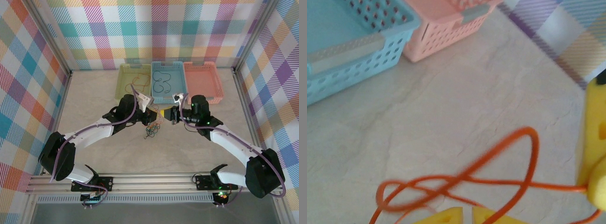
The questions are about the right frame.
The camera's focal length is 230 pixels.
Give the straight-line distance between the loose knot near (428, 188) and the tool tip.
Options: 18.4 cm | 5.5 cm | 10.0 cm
18.4 cm
